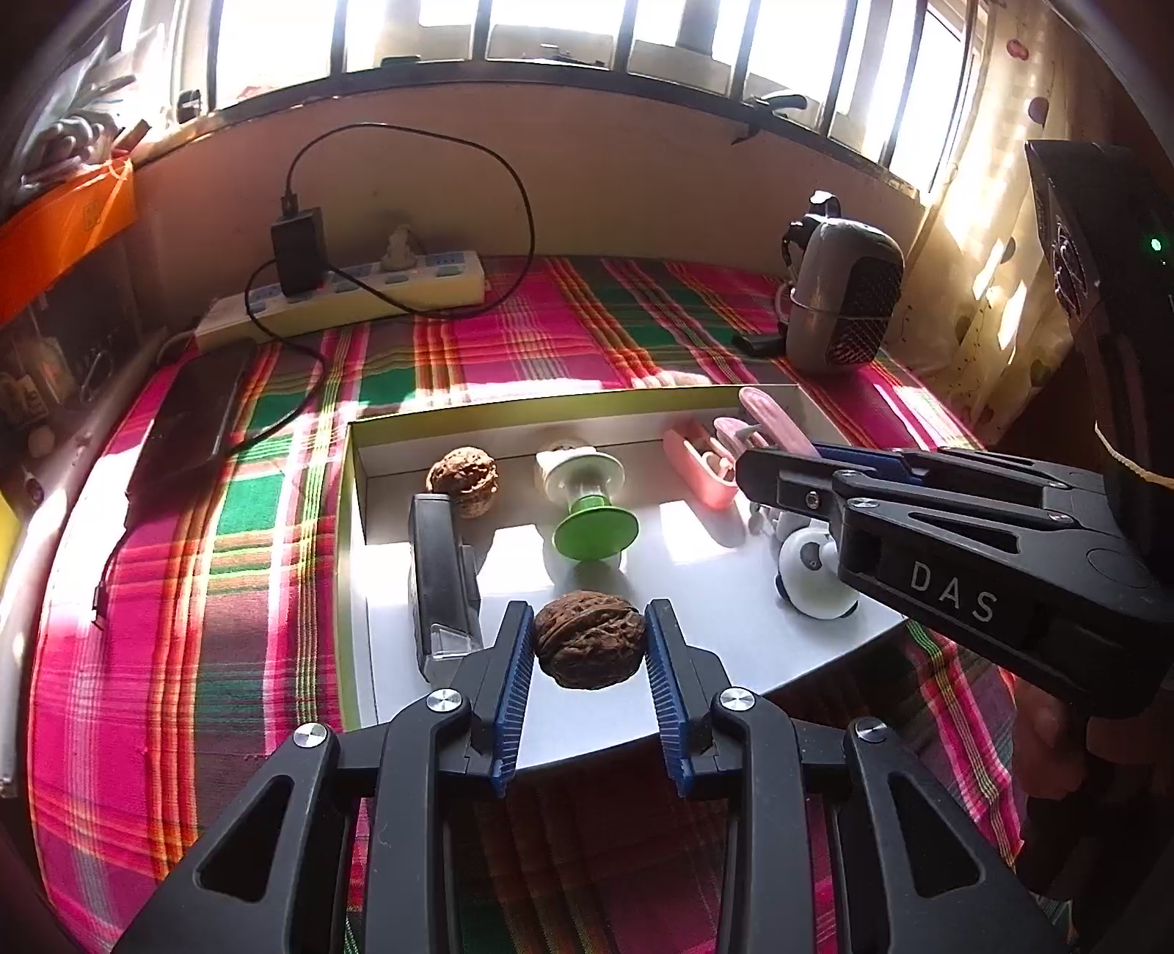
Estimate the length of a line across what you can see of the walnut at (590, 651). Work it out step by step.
Real span ≈ 2.5 cm
Endpoints: (590, 591), (590, 688)
Span in pixels = 688 - 591 = 97 px
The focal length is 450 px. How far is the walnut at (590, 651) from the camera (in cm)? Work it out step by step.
Depth = focal length · real span / span in pixels = 450 · 2.5 / 97 = 11.6 cm
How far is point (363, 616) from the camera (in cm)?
14.9
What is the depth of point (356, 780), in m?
0.06
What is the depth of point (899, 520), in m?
0.07
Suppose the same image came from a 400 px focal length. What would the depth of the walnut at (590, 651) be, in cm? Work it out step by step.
Depth = focal length · real span / span in pixels = 400 · 2.5 / 97 = 10.3 cm
